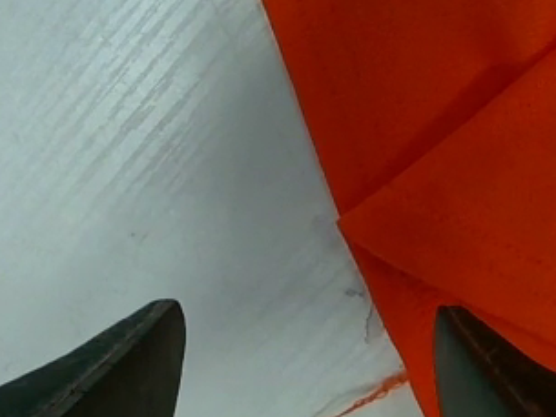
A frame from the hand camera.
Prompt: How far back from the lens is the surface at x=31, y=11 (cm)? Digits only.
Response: 16.6

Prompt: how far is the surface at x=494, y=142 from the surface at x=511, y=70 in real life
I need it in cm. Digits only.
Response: 1.7

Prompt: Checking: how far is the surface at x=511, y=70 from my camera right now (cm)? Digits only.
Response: 16.1

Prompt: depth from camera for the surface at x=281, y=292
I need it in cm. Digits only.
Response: 18.6

